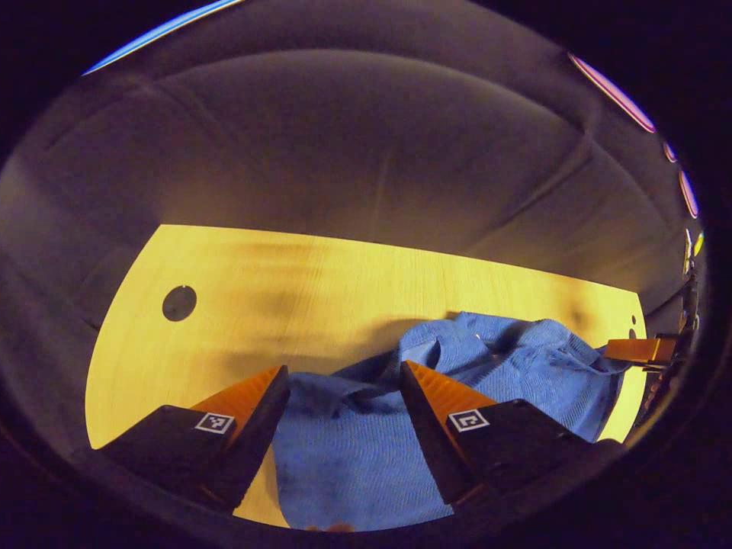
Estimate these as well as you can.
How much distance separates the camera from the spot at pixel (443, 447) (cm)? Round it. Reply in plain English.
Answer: In this image, the depth of the spot at pixel (443, 447) is roughly 6 centimetres.
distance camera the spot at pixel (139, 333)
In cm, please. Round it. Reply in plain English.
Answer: The camera sees the spot at pixel (139, 333) at a depth of 23 centimetres.
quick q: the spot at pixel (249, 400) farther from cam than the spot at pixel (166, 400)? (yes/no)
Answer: No
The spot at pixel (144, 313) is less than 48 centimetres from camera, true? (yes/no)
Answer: Yes
